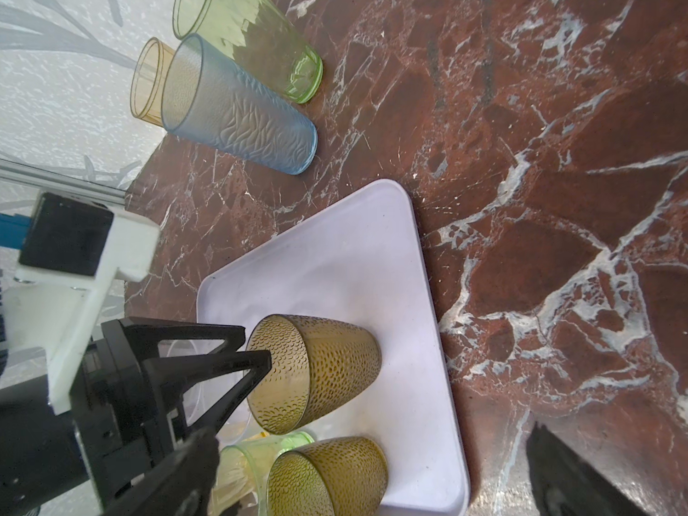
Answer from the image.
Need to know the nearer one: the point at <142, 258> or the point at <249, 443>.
the point at <142, 258>

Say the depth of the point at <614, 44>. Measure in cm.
19.4 cm

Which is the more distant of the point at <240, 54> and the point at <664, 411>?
the point at <240, 54>

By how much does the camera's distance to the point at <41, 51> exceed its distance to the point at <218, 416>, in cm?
37.2 cm

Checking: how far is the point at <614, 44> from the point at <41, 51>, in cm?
79.9 cm

